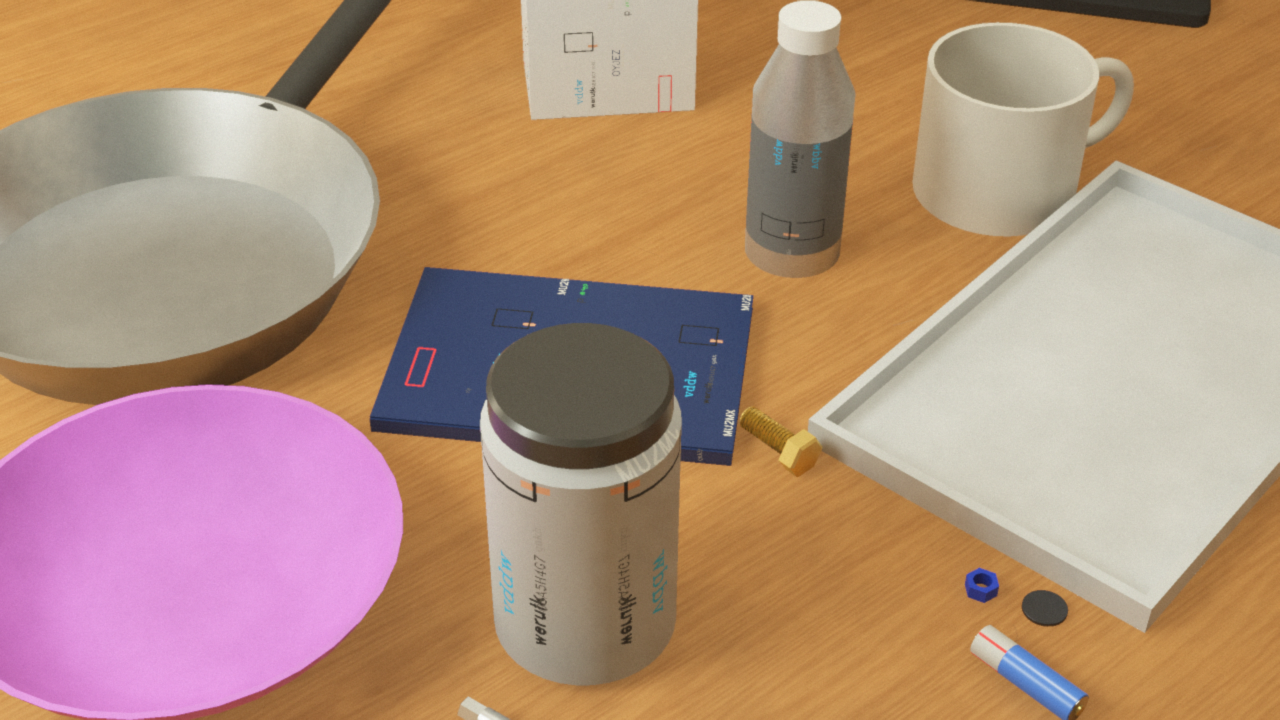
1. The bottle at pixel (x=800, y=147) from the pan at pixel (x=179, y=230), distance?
approx. 33.9 cm
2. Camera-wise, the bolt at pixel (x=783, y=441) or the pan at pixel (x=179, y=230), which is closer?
the bolt
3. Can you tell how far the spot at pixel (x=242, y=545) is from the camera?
approx. 79.2 cm
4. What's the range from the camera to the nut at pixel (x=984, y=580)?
approx. 78.0 cm
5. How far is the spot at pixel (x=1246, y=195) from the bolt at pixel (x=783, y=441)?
approx. 35.0 cm
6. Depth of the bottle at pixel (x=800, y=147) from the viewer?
approx. 89.4 cm
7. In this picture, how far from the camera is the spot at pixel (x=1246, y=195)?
approx. 100.6 cm
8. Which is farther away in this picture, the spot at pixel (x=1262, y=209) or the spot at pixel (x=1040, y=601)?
the spot at pixel (x=1262, y=209)
